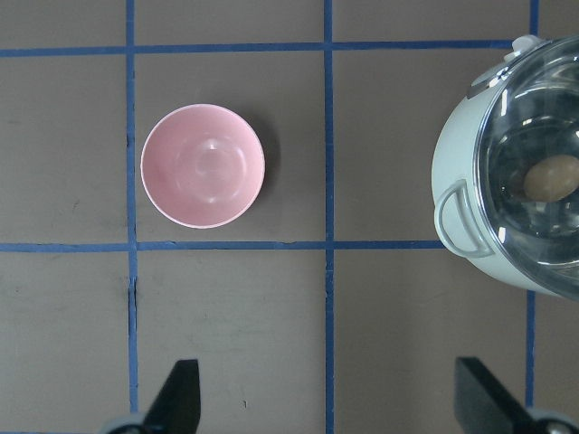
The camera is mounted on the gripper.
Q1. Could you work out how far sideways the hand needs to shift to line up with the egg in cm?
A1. right: 26.4

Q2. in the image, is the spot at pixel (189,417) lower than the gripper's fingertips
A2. yes

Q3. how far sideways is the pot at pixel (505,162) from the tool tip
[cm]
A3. right: 21.7

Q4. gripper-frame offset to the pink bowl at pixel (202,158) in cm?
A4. left: 12.0; up: 9.2; forward: 35.3

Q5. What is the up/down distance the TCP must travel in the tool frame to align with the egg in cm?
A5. up: 6.8

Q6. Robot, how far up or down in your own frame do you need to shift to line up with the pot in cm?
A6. up: 8.7

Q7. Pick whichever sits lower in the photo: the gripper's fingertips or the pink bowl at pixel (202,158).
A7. the gripper's fingertips

